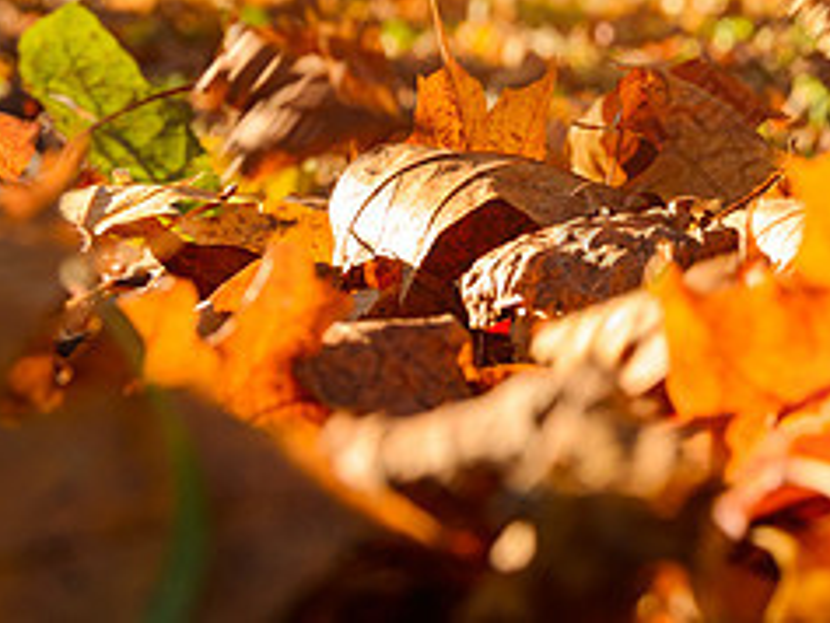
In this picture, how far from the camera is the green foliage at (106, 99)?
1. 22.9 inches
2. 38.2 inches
2
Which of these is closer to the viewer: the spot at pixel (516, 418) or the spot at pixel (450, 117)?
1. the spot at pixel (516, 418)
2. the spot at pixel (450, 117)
1
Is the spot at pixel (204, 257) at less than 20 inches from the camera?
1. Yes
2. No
2
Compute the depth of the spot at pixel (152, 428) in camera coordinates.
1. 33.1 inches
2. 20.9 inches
2
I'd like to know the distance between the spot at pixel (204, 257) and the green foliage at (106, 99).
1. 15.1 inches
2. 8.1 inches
2
